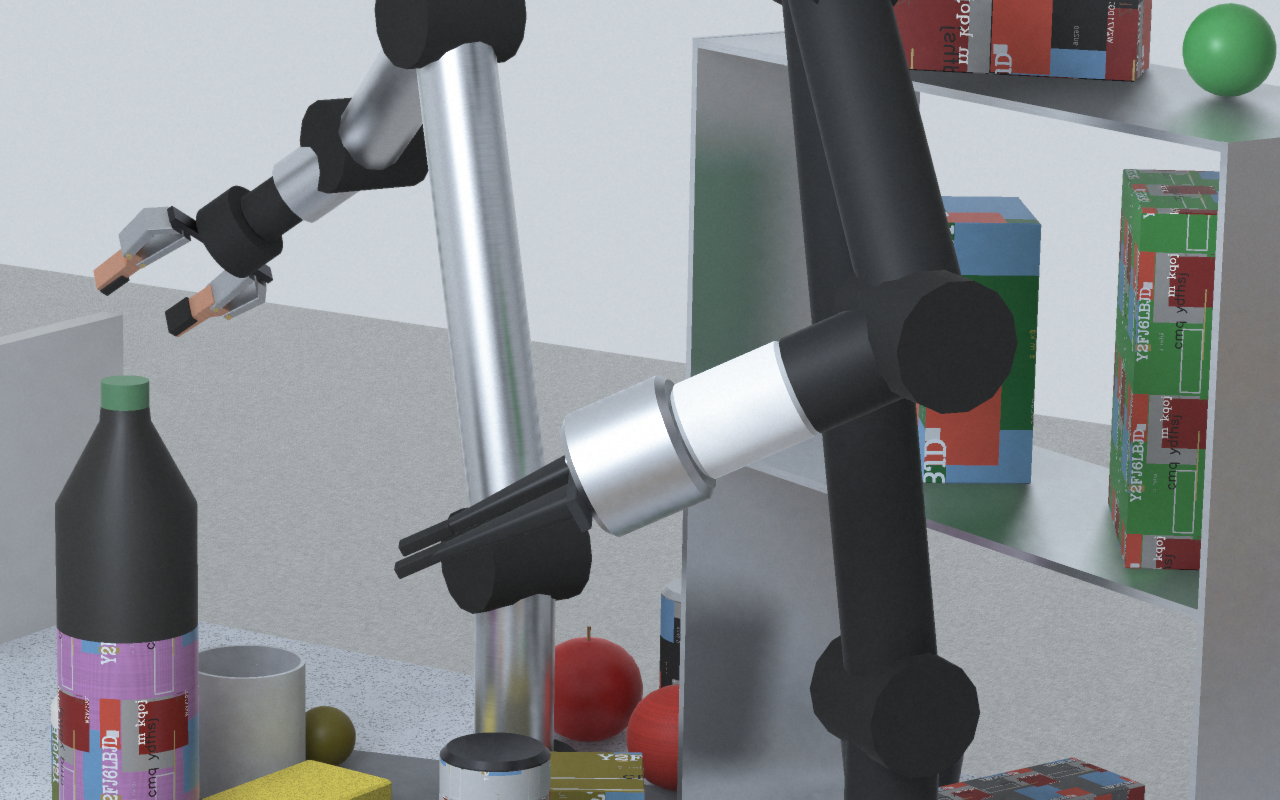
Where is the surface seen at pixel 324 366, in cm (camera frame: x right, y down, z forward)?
(-61.5, -6.5, 766.1)

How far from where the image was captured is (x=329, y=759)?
2.665 meters

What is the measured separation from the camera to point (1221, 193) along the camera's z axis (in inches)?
82.04

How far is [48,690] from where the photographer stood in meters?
2.851

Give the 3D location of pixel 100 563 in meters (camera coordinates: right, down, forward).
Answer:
(-0.330, 0.100, 2.408)

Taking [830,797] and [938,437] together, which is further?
[830,797]

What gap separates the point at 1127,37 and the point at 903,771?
44.9 centimetres

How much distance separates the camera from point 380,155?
9.358 feet

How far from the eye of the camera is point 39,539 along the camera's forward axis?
298.9 cm

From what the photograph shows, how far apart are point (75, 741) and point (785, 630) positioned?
18.66 inches

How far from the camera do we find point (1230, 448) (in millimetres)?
2119

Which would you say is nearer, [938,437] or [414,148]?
[938,437]

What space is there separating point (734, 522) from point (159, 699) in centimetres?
39.1

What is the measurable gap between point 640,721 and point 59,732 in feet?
1.313

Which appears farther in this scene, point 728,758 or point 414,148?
point 414,148

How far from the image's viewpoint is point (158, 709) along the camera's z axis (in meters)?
2.434

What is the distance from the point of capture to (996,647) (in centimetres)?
581.7

